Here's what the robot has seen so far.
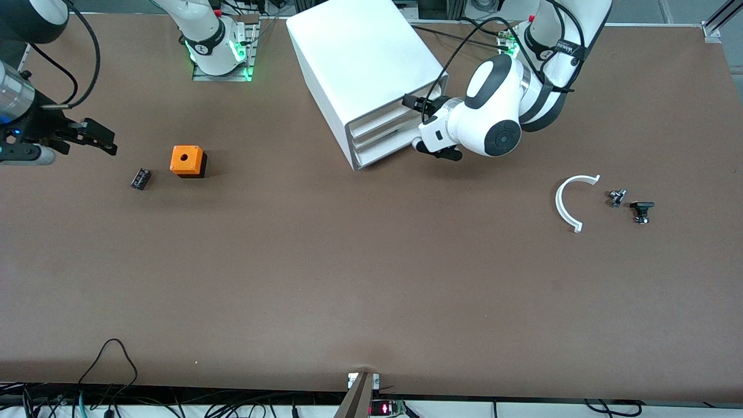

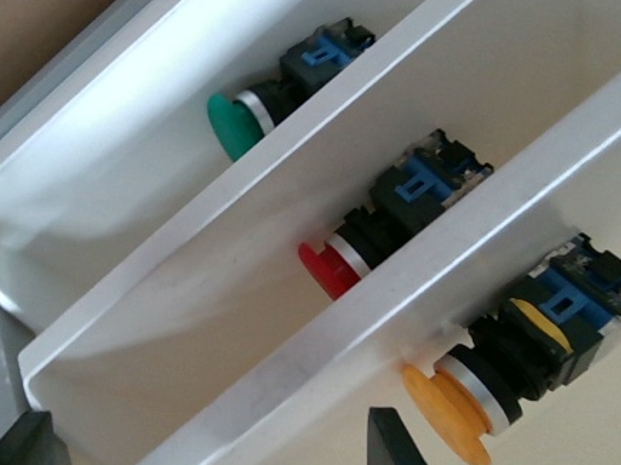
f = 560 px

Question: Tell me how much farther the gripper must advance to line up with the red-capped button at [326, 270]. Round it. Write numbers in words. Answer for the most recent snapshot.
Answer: five centimetres

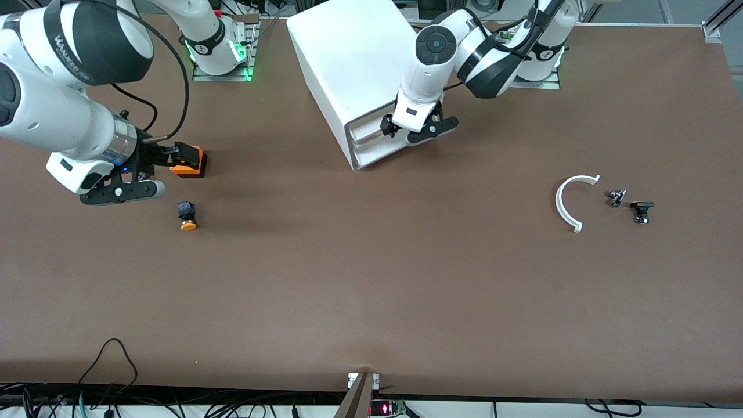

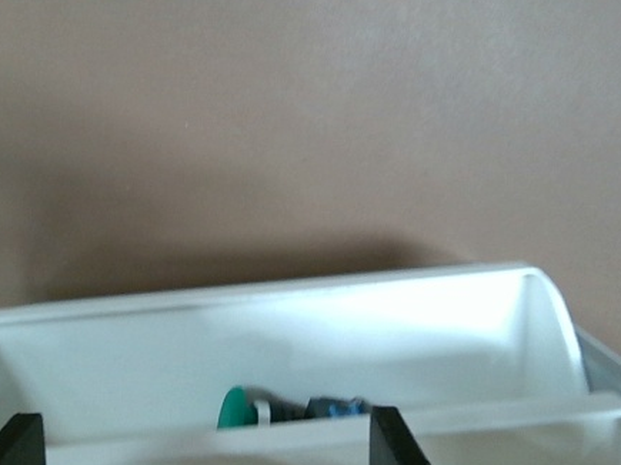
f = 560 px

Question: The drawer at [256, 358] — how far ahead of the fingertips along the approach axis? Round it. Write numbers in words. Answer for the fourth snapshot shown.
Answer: eight centimetres

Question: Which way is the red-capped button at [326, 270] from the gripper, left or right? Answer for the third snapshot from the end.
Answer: right

